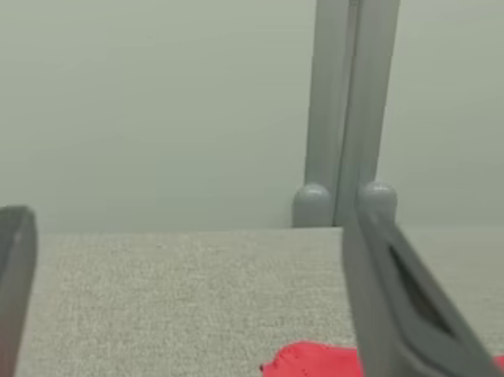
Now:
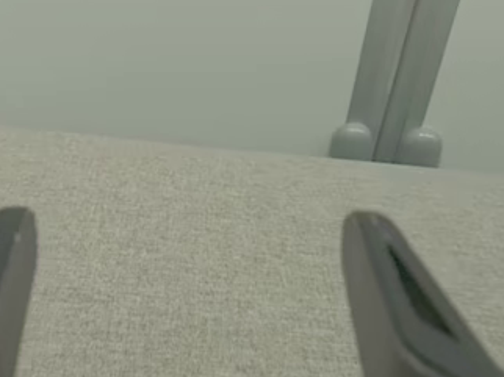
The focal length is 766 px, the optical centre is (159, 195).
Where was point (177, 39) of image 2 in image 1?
[135, 128]
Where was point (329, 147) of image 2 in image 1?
[290, 212]
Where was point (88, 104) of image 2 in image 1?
[58, 197]
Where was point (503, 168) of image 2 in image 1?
[455, 209]
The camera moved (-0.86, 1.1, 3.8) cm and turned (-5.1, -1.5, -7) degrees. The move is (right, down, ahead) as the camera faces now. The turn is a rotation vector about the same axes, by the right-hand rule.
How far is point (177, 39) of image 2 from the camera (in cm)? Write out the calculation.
Match in image 1: (135, 128)
Lens distortion: small
With the camera's turn undone = (135, 128) rotated by (5.1, 1.5, 7) degrees = (167, 58)
Shift in y = 58 − 39 = 19 px
Pixels from centre = 58 − 195 = -137 px
Depth = (focal length × move down − pixels from centre × move ahead) / shift = (766 × 1.1 − (-137) × 3.8) / 19 = (842.6 − (-520.6)) / 19 = 1363.2 / 19 = 71.7 cm
